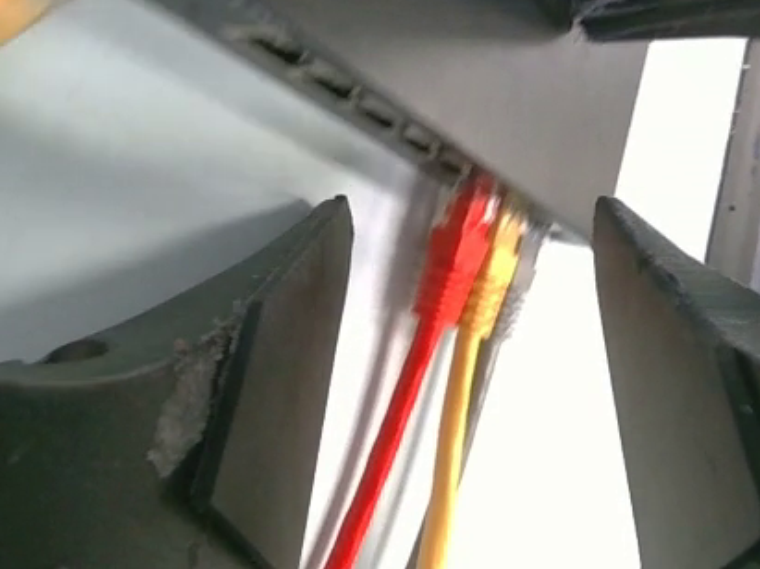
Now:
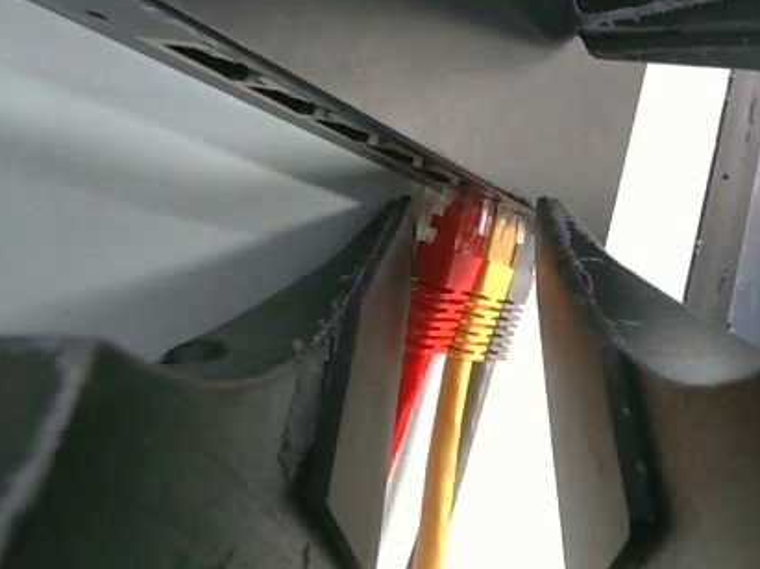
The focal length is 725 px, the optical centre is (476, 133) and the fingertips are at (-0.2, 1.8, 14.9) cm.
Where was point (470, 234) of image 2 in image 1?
[478, 221]
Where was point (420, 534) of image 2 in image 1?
[429, 512]
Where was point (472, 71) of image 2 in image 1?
[484, 60]
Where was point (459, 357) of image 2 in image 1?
[467, 333]
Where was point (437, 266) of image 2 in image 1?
[447, 249]
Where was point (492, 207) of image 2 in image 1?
[499, 197]
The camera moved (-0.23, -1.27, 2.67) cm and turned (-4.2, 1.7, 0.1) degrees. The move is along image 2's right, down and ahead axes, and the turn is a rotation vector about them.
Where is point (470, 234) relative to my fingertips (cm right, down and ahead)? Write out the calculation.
Same point in image 1: (478, 221)
Lens distortion: small
Without the rotation = (478, 221) rotated by (4.2, -1.7, -0.1) degrees = (457, 167)
Parallax in y = 167 - 234 = -67 px
Pixels from centre = 167 - 133 = 34 px
Depth = (focal length · move down - pixels from centre · move ahead) / parallax = (725 · (-1.27) - 34 · 2.67) / (-67) = (-920.75 - 90.78) / (-67) = -1011.53 / (-67) = 15.1 cm
Right of the camera = (x - centre x) · depth / focal length = (470 - 476) · 15.1 / 725 = -0.1 cm
Down from the camera = (y - centre y) · depth / focal length = (234 - 133) · 15.1 / 725 = 2.1 cm
From the fingertips = (right, down, depth) - fingertips = (-0.1, 2.1, 15.1) - (-0.2, 1.8, 14.9) = (0.1, 0.3, 0.2) cm
Is that point where the fingertips would close? yes
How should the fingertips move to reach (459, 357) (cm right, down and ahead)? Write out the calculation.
Same point in image 1: (467, 333)
Lens distortion: small
Without the rotation = (467, 333) rotated by (4.2, -1.7, -0.1) degrees = (446, 277)
Parallax in y = 277 - 357 = -80 px
Pixels from centre = 277 - 133 = 144 px
Depth = (focal length · move down - pixels from centre · move ahead) / parallax = (725 · (-1.27) - 144 · 2.67) / (-80) = (-920.75 - 384.48) / (-80) = -1305.23 / (-80) = 16.3 cm
Right of the camera = (x - centre x) · depth / focal length = (459 - 476) · 16.3 / 725 = -0.4 cm
Down from the camera = (y - centre y) · depth / focal length = (357 - 133) · 16.3 / 725 = 5.0 cm
From the fingertips = (right, down, depth) - fingertips = (-0.4, 5.0, 16.3) - (-0.2, 1.8, 14.9) = (-0.2, 3.2, 1.4) cm
Is that point where the fingertips would close? no
